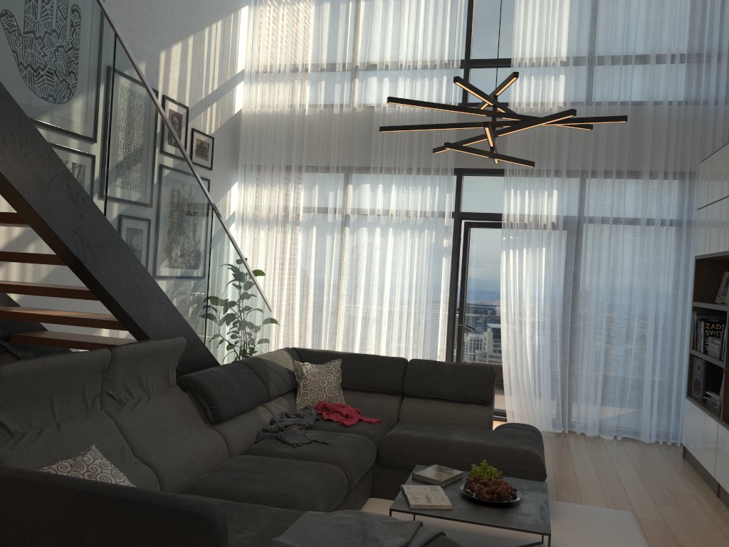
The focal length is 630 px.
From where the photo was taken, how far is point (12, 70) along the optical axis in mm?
2469

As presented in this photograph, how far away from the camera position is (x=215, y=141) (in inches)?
251

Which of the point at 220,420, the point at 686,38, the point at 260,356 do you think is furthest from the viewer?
the point at 686,38

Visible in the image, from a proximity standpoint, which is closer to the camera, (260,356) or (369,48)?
(260,356)

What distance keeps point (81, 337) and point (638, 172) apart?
192 inches

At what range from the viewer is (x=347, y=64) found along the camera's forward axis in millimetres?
6465

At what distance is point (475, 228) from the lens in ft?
21.5

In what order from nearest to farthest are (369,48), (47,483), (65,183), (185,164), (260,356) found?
(47,483) → (65,183) → (185,164) → (260,356) → (369,48)

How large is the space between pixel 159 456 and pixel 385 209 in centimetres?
388

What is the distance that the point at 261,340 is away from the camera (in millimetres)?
4934

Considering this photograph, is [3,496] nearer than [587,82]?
Yes

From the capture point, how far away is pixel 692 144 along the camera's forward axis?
5.72 metres

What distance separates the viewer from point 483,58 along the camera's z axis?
21.0ft

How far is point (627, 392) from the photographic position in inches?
225

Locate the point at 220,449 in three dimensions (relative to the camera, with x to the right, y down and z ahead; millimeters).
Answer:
(-759, 924, 3324)

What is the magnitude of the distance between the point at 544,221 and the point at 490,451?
2940mm

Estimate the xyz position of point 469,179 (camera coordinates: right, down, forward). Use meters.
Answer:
(1.07, -0.96, 6.42)

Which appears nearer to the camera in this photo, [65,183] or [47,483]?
[47,483]

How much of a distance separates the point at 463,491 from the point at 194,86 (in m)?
4.53

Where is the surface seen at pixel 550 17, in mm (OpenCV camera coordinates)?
(1779, -2446, 6034)

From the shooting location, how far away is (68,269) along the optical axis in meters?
4.47

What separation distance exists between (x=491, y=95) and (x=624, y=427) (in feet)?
13.1

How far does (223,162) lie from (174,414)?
12.6 feet
